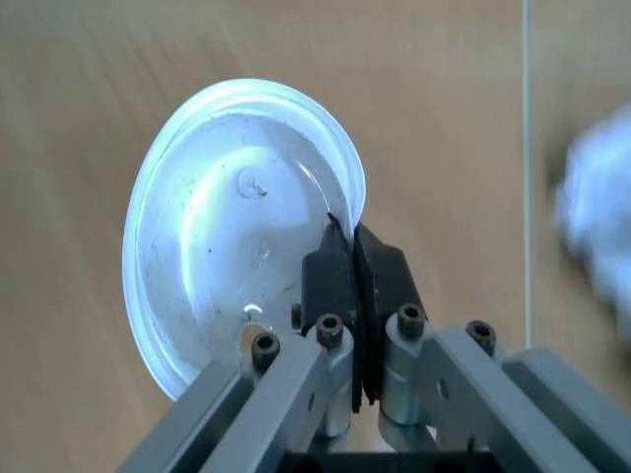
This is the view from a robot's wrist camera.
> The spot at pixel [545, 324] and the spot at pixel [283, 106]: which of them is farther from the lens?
the spot at pixel [545, 324]
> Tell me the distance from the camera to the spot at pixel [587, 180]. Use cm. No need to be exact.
17 centimetres
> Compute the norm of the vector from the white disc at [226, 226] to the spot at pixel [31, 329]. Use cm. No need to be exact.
14 centimetres
